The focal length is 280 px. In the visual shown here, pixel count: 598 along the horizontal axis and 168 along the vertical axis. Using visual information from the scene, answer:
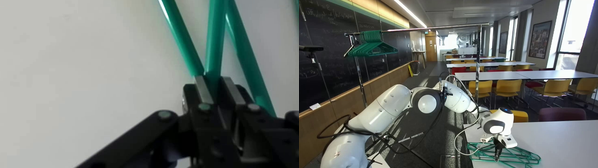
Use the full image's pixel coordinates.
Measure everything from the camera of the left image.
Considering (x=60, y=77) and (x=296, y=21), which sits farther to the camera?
(x=60, y=77)

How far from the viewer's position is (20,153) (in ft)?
0.675

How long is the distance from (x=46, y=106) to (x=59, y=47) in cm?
4.4

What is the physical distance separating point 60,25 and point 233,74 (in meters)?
0.111

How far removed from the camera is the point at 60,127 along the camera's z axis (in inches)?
7.70

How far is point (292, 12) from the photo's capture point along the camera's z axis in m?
0.157

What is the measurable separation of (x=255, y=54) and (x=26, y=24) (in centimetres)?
14.2

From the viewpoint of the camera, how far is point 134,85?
18.0 cm

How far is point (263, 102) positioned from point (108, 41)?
0.099 m

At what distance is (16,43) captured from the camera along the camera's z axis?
0.570ft

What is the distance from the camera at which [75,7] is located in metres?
0.163

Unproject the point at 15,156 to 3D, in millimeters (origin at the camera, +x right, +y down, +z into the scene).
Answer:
(-96, 52, 207)

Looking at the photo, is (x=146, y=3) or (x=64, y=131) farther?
(x=64, y=131)

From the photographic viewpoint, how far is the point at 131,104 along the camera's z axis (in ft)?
0.607

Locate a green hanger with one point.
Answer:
(218,5)

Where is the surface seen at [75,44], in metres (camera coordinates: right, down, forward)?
(-0.046, -0.025, 0.171)

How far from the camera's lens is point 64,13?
0.540ft

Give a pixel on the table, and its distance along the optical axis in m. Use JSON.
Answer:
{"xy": [24, 77], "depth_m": 0.182}
